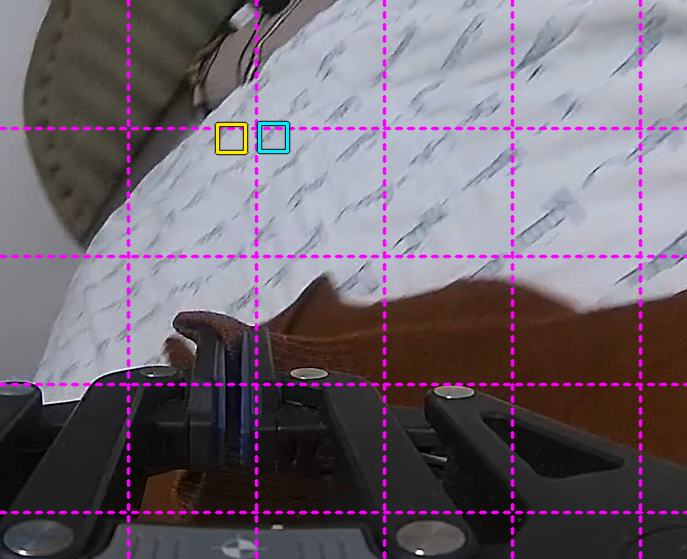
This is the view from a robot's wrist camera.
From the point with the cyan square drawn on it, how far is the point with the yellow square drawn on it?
8 cm
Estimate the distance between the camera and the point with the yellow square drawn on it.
69 cm
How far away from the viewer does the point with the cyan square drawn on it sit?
64 cm
